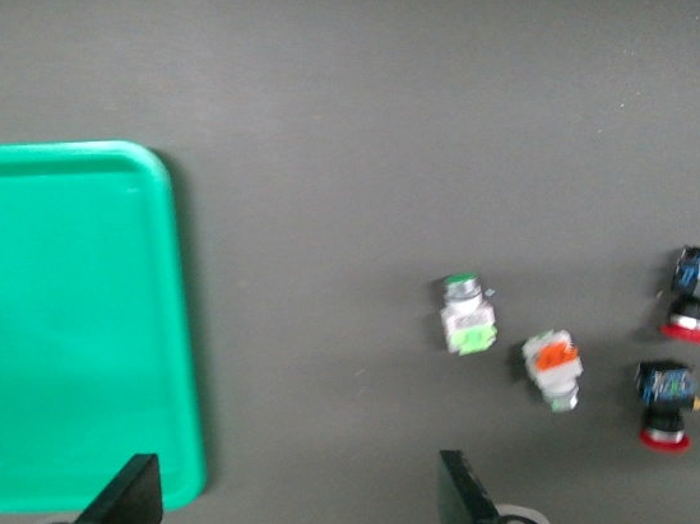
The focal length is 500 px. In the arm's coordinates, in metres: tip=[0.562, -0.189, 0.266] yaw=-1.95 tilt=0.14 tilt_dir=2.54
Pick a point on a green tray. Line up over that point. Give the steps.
Green tray: at (58, 361)
Spot straight below the gripper: (330, 301)
Gap right in the image ≈ -0.254 m
Gap up in the image ≈ -0.054 m
Image right, in the arm's axes = (cos(yaw), sin(yaw)) = (cos(-1.95), sin(-1.95)) = (-0.370, -0.929)
Image up, in the arm's axes = (-sin(yaw), cos(yaw)) = (0.929, -0.370)
Move = gap right × image right + gap up × image up = -0.254 × (-0.370, -0.929) + (-0.054) × (0.929, -0.370) = (0.044, 0.256) m
Goal = tip + move = (0.562, -0.189) + (0.044, 0.256) = (0.606, 0.067) m
Length of the move = √(0.044² + 0.256²) = 0.260 m
Lined up before the move (within 0.02 m)? 0.260 ≥ 0.02, so no
